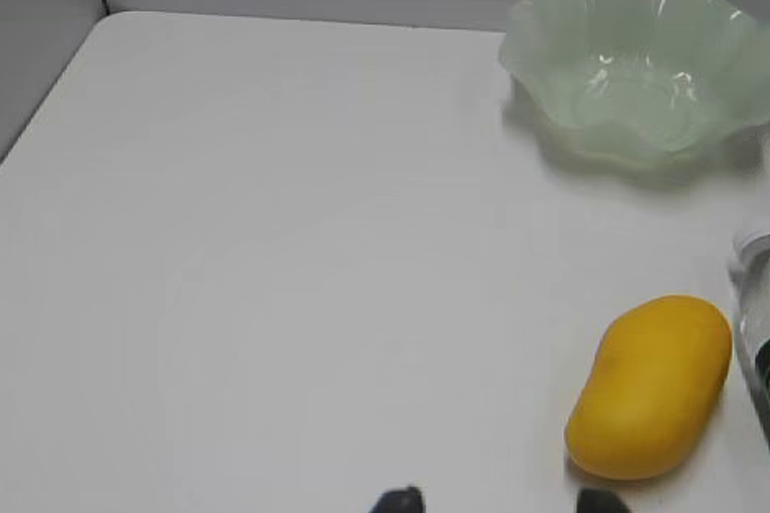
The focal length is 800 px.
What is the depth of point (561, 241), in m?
0.517
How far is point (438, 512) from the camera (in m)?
0.386
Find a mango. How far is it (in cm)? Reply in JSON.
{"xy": [646, 405], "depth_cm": 37.8}
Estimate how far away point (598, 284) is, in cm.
49.4
